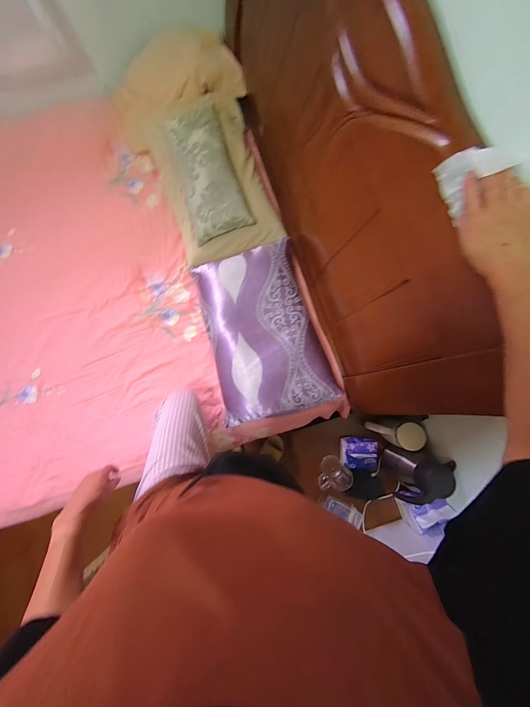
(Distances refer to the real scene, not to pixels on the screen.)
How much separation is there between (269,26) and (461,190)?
0.842 m

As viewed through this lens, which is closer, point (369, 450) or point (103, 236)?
point (369, 450)

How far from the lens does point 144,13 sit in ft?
4.058

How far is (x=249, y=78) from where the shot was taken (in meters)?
0.965

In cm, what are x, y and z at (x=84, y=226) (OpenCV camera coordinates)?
(-73.5, -51.8, 103.6)

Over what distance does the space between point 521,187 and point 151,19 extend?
1.918m

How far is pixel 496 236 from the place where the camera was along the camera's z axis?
1.182 feet

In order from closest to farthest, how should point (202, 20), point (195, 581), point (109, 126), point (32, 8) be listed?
point (195, 581) < point (32, 8) < point (109, 126) < point (202, 20)

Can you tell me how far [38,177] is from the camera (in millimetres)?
1008

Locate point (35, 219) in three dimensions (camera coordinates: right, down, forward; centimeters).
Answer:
(-91.5, -53.6, 101.7)

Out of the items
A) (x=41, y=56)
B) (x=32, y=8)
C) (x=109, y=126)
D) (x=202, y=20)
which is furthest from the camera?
(x=202, y=20)

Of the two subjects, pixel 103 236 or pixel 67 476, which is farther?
pixel 103 236

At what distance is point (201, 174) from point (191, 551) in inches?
40.04

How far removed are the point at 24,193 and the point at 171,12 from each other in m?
1.187

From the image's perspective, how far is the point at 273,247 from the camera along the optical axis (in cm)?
92.8

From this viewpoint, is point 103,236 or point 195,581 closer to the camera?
point 195,581

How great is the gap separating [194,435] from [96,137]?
129.4cm

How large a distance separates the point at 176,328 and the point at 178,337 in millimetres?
35

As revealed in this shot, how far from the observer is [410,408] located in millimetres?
608

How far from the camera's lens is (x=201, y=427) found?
2.425 feet

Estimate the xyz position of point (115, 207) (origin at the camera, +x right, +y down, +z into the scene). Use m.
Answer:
(-0.617, -0.602, 1.049)

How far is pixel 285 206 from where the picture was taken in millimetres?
1000

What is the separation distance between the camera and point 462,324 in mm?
510
